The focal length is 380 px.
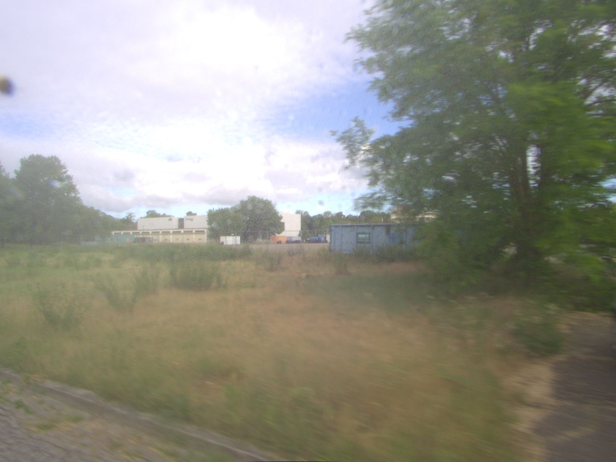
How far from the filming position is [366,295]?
769 cm

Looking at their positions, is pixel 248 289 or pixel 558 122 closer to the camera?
pixel 558 122

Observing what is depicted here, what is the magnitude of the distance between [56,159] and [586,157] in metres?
55.8

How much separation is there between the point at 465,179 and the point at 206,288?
22.3 feet

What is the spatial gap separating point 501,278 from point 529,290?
2.29 m

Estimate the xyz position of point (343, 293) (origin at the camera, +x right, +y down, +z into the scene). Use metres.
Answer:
(0.79, 1.36, 8.49)

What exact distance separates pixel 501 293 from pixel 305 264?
967cm

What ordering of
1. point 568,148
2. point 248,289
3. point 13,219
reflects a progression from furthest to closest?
point 13,219 > point 248,289 > point 568,148

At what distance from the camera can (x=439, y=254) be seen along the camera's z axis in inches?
225

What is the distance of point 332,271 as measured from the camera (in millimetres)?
13026

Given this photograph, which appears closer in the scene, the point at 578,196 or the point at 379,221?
the point at 578,196

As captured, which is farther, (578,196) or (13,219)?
(13,219)

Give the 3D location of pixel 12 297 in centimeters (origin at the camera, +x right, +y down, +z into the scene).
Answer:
(-720, 156, 886)

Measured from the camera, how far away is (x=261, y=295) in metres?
8.20

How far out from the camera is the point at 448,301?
273 inches

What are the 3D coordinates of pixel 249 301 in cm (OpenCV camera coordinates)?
(-128, 148, 819)

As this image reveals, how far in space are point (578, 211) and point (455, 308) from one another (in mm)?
2142

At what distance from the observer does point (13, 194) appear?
4150 centimetres

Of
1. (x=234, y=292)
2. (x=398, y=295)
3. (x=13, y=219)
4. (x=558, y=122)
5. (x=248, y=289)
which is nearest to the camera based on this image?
(x=558, y=122)

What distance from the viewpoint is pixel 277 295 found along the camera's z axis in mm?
8304

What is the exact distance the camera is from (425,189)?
6762mm

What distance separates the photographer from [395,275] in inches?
386

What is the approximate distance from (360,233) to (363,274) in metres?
5.67
